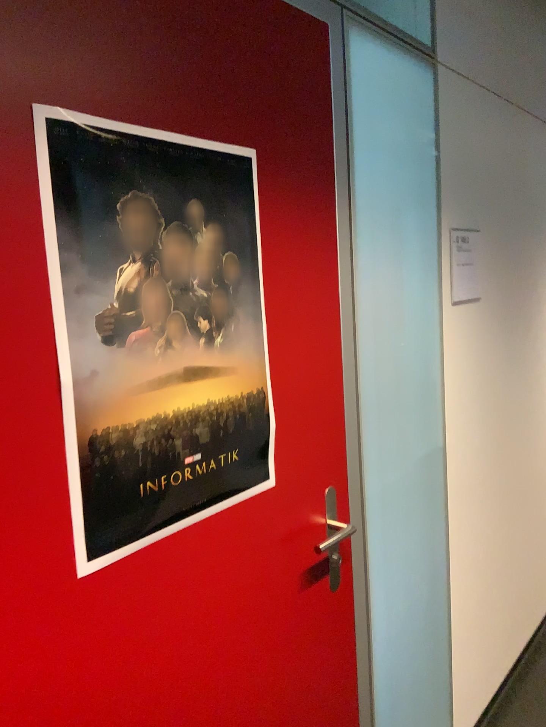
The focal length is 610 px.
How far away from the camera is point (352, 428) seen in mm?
1392

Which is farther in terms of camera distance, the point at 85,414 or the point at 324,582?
the point at 324,582

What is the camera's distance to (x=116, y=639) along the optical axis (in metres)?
0.89

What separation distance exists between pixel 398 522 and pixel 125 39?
49.9 inches

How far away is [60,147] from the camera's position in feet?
2.57

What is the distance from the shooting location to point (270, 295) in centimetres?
114

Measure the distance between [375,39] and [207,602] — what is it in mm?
1276

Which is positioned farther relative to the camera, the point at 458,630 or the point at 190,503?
the point at 458,630

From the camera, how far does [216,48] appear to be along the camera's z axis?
1006 millimetres

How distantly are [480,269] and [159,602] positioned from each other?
1585 mm

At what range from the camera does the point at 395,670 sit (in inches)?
63.5

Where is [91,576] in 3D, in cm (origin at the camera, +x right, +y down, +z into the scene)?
(-25, 31, 85)

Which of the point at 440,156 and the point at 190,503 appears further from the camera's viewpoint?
the point at 440,156

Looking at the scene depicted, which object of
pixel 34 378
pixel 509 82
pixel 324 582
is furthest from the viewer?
pixel 509 82

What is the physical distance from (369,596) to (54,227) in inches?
44.5

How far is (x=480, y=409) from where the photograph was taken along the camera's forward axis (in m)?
2.13

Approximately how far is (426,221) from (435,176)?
0.45 feet

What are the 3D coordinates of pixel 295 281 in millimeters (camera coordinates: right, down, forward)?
(47, -147, 1200)

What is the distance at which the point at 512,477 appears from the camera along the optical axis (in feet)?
7.28

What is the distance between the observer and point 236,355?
3.45 feet

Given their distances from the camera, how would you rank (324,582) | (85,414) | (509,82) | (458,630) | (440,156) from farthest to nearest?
1. (509,82)
2. (458,630)
3. (440,156)
4. (324,582)
5. (85,414)

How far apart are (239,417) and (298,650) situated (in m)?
0.54

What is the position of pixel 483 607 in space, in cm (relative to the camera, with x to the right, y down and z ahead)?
(74, 88, 212)
